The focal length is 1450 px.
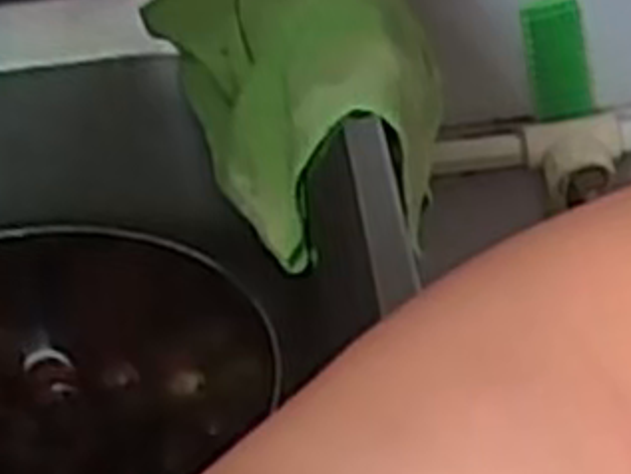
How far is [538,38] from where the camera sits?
84.3 cm

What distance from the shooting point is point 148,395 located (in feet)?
2.20

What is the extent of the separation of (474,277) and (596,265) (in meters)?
0.03

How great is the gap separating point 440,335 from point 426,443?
1.15 inches

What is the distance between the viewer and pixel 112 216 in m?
0.71

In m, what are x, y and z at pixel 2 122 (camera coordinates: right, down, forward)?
(-0.149, -0.054, 0.703)

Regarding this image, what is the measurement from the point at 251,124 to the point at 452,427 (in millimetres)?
318

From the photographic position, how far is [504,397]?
1.095ft

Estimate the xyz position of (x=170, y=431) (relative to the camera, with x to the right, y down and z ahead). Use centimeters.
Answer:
(-6.3, 8.5, 63.5)

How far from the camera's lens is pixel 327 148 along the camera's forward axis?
58.6 centimetres

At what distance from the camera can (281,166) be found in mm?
613

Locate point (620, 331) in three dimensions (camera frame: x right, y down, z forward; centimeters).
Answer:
(7.3, 2.3, 34.3)

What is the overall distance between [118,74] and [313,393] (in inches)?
14.76

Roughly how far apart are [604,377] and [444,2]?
1.624ft

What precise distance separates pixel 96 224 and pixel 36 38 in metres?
0.09

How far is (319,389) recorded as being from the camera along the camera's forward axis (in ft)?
1.13

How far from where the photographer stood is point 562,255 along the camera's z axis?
35.8cm

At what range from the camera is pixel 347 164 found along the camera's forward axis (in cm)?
59.4
